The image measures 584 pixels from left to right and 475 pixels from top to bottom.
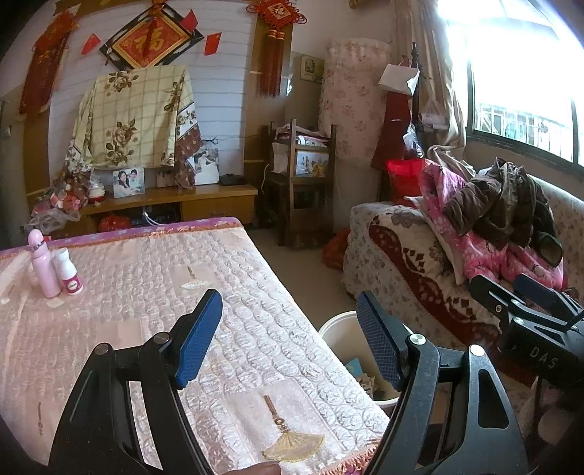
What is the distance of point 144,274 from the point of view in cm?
46.4

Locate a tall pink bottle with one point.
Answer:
[42, 263]

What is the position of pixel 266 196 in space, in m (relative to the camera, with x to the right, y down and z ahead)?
(-0.187, -0.358, 1.854)

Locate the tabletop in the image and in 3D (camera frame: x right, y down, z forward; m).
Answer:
(153, 292), at (-0.289, 0.115, 0.411)

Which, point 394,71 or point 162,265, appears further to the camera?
point 394,71

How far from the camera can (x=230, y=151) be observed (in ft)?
5.478

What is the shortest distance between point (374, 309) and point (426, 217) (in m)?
0.793

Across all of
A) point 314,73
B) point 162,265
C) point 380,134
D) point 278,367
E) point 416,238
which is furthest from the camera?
point 314,73

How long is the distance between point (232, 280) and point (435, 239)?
69.5 cm

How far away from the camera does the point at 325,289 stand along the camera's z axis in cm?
120.1

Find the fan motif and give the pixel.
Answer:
(294, 446)

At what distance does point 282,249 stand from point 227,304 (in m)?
1.204

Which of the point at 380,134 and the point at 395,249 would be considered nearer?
the point at 395,249

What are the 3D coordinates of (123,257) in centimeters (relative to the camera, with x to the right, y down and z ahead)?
(-47.4, 5.1, 51.9)

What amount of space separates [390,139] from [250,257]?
1.297 meters

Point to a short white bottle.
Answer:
(69,274)

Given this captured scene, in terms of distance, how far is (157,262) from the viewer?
521mm

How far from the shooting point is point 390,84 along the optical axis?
1.132m

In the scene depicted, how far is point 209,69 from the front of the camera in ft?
4.262

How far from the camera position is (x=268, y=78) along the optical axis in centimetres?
150.0

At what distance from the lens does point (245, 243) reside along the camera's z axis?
0.662 m
